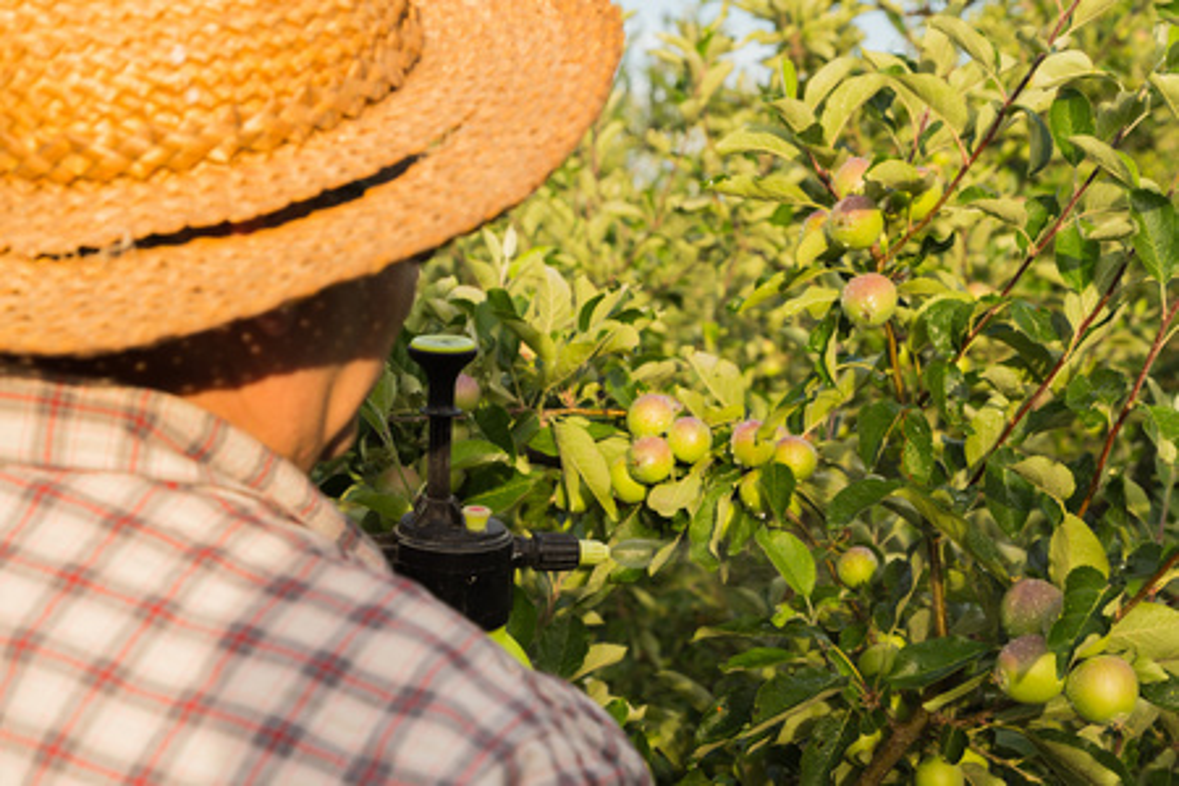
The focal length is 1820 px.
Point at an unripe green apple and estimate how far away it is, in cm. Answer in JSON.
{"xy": [1101, 687], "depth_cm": 117.6}
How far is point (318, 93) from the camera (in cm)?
95.6
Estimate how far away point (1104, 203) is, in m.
1.274
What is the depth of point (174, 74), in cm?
92.3
